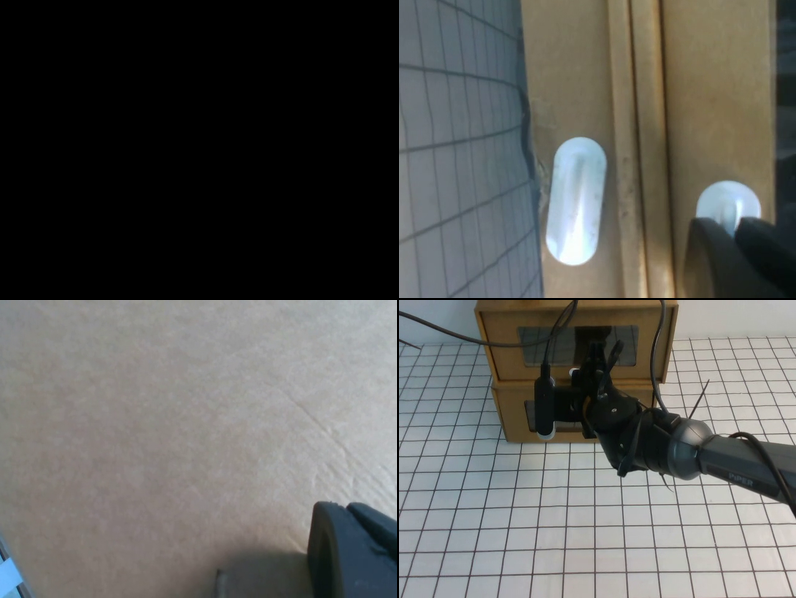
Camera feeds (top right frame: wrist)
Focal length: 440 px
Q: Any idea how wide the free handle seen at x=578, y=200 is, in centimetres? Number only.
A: 1.6
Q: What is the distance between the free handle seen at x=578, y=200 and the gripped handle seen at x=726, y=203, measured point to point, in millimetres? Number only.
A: 41
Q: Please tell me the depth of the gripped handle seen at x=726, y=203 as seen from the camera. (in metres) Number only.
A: 0.122
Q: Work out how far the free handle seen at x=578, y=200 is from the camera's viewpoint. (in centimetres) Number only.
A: 13.2
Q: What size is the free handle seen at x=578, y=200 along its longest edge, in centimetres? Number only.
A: 4.0
